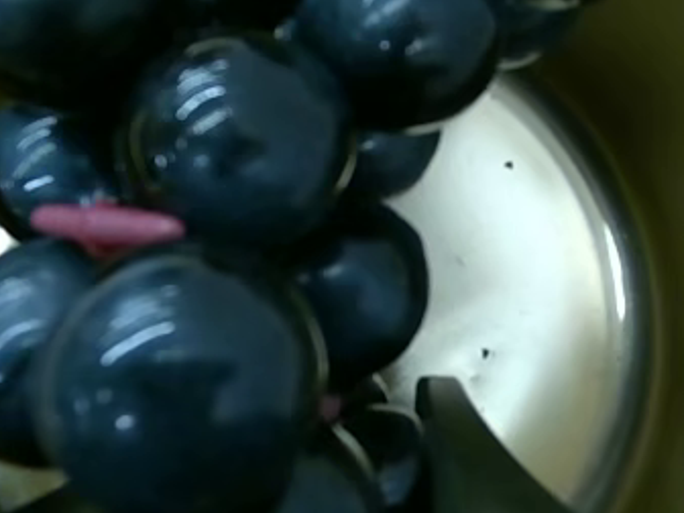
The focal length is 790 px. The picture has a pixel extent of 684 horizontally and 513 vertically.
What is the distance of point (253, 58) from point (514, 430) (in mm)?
97

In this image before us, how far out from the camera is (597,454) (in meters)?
0.148

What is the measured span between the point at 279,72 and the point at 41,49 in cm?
2.3

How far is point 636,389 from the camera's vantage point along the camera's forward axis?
0.145 m

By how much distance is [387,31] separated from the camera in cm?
8.0

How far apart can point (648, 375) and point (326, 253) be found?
81 mm

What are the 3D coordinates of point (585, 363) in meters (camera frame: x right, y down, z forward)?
(0.046, 0.020, 0.147)

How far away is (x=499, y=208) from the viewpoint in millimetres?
146

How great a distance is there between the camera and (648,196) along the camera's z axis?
135 mm

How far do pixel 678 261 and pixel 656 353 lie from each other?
0.064 feet

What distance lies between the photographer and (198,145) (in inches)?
2.98

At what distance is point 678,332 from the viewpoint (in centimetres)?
13.6

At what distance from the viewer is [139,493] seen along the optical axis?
2.61 inches

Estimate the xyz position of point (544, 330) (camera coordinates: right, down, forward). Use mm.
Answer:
(38, 14, 147)

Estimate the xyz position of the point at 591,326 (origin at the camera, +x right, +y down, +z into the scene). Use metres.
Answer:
(0.047, 0.013, 0.147)

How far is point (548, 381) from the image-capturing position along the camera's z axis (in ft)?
0.486
